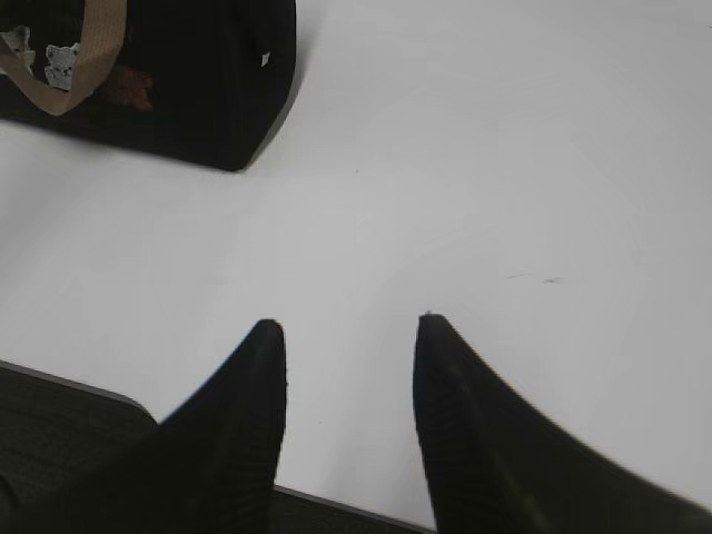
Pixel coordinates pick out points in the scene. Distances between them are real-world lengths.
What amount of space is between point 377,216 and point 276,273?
0.091 m

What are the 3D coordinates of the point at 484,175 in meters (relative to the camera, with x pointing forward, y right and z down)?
(0.452, 0.104, -0.059)

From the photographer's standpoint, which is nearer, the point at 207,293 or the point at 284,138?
the point at 207,293

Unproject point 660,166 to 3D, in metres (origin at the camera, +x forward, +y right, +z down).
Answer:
(0.468, 0.257, -0.068)

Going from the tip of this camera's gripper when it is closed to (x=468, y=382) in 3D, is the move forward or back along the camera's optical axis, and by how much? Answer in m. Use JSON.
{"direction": "back", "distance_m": 0.031}

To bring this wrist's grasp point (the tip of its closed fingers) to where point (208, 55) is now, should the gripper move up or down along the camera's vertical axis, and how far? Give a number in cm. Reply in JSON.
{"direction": "up", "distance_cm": 15.3}

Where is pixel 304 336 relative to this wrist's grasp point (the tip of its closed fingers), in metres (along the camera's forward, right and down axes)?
(0.240, -0.035, 0.034)

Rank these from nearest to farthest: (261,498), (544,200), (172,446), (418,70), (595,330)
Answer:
(172,446) < (261,498) < (595,330) < (544,200) < (418,70)

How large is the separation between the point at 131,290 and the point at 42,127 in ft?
0.600

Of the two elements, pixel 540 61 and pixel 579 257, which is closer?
pixel 579 257

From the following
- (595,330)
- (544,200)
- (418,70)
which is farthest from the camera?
(418,70)

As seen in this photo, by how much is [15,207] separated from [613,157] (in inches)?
18.88

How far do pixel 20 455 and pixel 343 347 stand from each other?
0.193 metres

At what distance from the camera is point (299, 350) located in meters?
0.354

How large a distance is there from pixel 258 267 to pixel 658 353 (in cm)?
27.8

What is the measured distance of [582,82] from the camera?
528mm

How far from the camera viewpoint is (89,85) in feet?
1.242

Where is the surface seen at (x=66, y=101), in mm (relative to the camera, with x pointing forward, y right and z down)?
(392, -208, -103)

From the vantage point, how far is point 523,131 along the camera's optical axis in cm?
48.4

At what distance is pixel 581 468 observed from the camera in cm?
6.7

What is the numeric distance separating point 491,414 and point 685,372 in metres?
0.346

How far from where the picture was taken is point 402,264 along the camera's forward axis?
0.398 m

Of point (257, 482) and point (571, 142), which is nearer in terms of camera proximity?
point (257, 482)

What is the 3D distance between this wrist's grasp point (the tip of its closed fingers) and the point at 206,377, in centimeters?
24.6

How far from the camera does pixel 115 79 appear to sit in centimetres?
39.3

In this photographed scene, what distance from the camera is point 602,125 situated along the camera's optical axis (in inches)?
19.48

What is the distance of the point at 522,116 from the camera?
49.6 cm
